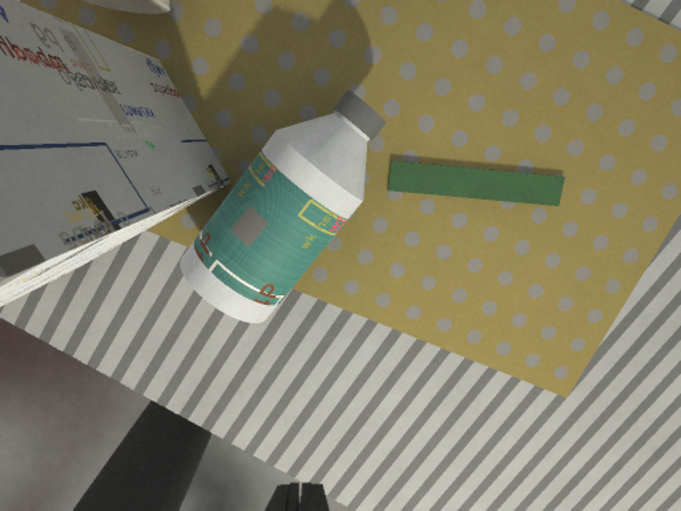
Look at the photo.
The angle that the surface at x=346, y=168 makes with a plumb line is 46°.
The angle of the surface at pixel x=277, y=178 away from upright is 64°.
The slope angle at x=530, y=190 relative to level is 0°.
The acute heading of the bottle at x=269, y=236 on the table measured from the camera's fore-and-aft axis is 39°.
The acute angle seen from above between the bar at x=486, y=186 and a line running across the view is 5°.
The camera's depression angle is 75°.
